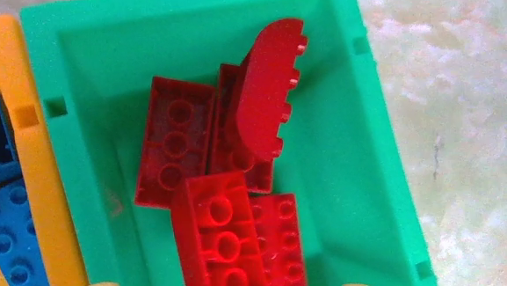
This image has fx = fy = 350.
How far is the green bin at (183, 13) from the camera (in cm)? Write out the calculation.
Actual span ≈ 11.9 cm
Opposite edges: (74, 221), (393, 132)
Apparent span = √((393 − 74)² + (221 − 132)²) = 331 px
Depth = focal length × actual span ÷ apparent span = 350 × 11.9 ÷ 331 = 12.6 cm
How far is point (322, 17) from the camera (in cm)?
14.0
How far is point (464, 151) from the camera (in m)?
0.226
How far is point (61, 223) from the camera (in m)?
0.111
